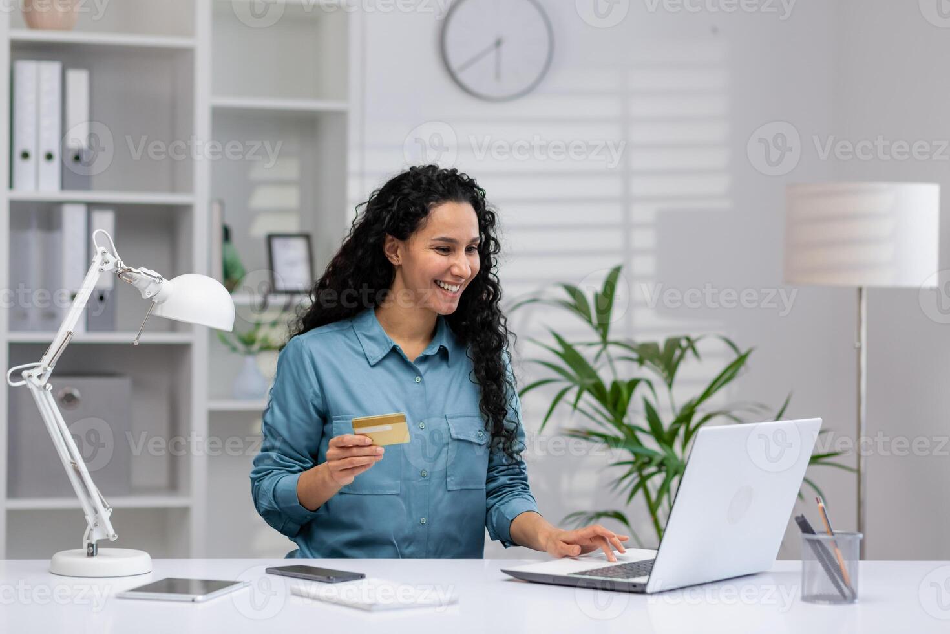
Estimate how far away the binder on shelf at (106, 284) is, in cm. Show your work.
Edge pixels: (100, 208), (100, 331)
Actual size ≈ 35.9 cm
Apparent size = 331 - 208 = 123 px
Focal length ≈ 1050 px
Distance from the camera = focal length × actual size / apparent size = 1050 × 35.9 / 123 = 306.5 cm
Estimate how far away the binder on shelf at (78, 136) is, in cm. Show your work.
Edge pixels: (77, 68), (76, 189)
Actual size ≈ 34.8 cm
Apparent size = √((77 - 76)² + (189 - 68)²) = 121 px
Distance from the camera = focal length × actual size / apparent size = 1050 × 34.8 / 121 = 302.0 cm
